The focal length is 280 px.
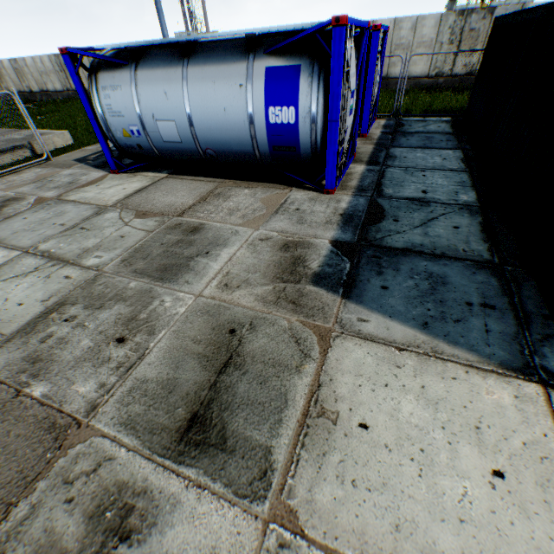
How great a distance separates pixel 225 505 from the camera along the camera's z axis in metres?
2.12

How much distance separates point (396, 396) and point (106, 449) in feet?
8.92

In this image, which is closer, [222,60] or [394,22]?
[222,60]

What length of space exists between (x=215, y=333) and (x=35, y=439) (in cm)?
190

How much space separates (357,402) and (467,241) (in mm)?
3588

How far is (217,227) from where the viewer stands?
554 cm

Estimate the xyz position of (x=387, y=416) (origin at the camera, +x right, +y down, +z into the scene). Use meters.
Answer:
(1.01, 1.29, 2.55)

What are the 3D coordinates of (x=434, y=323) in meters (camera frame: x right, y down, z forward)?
(1.90, 0.56, 3.34)

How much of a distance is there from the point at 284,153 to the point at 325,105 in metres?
1.33

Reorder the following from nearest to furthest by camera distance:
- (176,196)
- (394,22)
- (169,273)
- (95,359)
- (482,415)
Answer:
(482,415)
(95,359)
(169,273)
(176,196)
(394,22)

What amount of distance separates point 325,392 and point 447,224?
4.08 m

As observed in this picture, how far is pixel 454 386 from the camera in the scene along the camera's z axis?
2.73 meters

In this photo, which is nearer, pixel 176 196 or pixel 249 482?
pixel 249 482

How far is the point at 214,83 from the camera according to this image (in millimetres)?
5977

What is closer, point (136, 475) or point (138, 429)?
point (136, 475)

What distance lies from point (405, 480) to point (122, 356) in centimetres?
310

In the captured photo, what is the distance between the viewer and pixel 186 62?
613 centimetres

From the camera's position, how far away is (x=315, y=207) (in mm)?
5938

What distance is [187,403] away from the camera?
2762mm

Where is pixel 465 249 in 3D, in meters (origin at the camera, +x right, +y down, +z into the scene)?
(3.02, -0.44, 4.44)

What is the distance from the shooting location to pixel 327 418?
2.57m

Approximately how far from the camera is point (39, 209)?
6785mm

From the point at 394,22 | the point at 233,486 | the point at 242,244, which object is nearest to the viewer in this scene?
the point at 233,486
